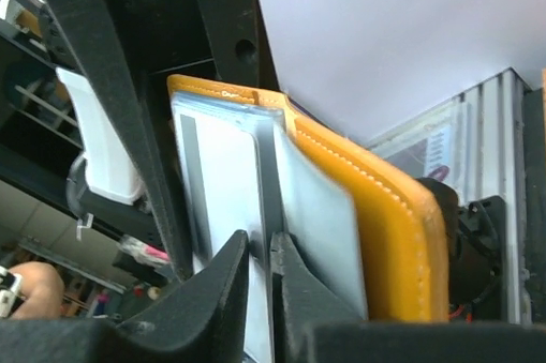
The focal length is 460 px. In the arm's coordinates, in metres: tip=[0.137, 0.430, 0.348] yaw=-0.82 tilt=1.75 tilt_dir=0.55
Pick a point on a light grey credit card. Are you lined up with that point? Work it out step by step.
Light grey credit card: at (222, 172)
Where the gripper would land if lowered straight down: below the image
Error right in the image ~ 0.002 m
Error up in the image ~ 0.016 m
Image right, in the arm's axes = (cos(yaw), sin(yaw)) = (cos(-0.82), sin(-0.82)) = (0.682, -0.731)
Image up, in the arm's axes = (-sin(yaw), cos(yaw)) = (0.731, 0.682)
Move = error right * image right + error up * image up = 0.002 * (0.682, -0.731) + 0.016 * (0.731, 0.682) = (0.013, 0.009) m
Goal = tip + move = (0.137, 0.430) + (0.013, 0.009) = (0.150, 0.439) m
Distance to move = sqrt(0.013**2 + 0.009**2) = 0.016 m
Lined up (within 0.02 m)? 0.016 < 0.02, so yes
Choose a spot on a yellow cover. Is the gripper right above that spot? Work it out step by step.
Yellow cover: at (388, 226)
Where the gripper would land if lowered straight down: below the image
Error right in the image ~ 0.045 m
Error up in the image ~ -0.032 m (measured in the arm's xy plane; from this camera angle, the point appears above the landing spot)
Image right, in the arm's axes = (cos(yaw), sin(yaw)) = (cos(-0.82), sin(-0.82)) = (0.682, -0.731)
Image up, in the arm's axes = (-sin(yaw), cos(yaw)) = (0.731, 0.682)
Move = error right * image right + error up * image up = 0.045 * (0.682, -0.731) + (-0.032) * (0.731, 0.682) = (0.007, -0.055) m
Goal = tip + move = (0.137, 0.430) + (0.007, -0.055) = (0.144, 0.375) m
Distance to move = sqrt(0.007**2 + (-0.055)**2) = 0.055 m
Lined up (within 0.02 m)? 0.055 >= 0.02, so no
